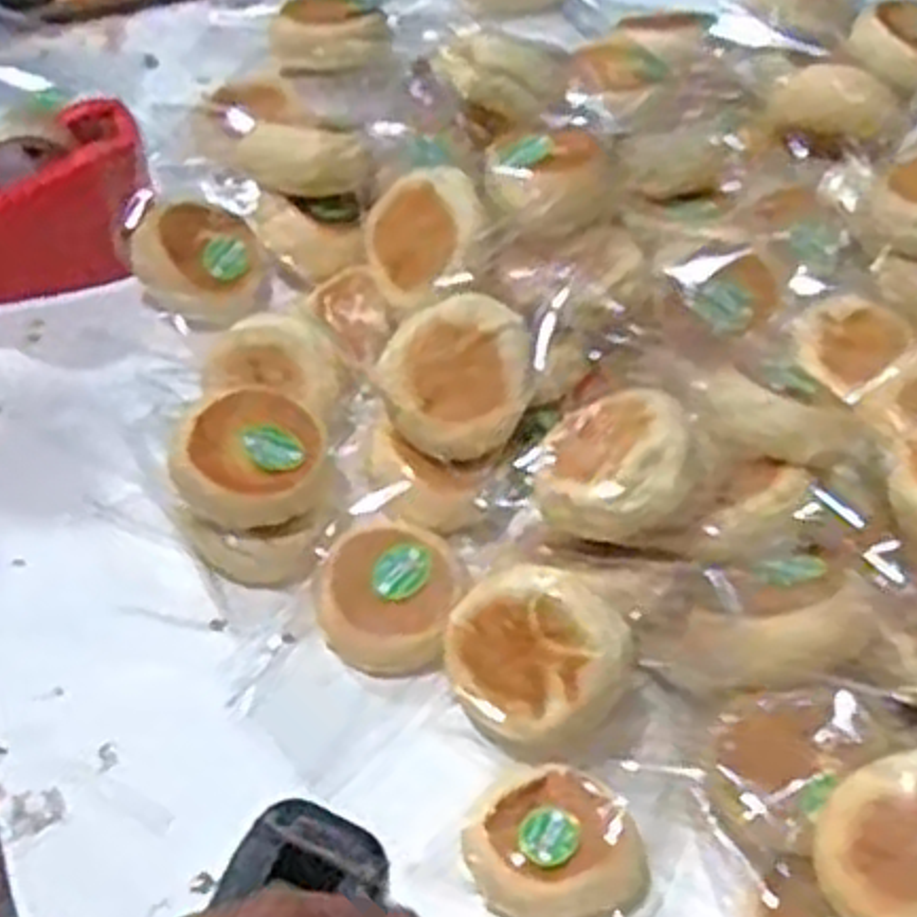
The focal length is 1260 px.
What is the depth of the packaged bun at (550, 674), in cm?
71.7
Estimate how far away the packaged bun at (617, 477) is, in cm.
71.7
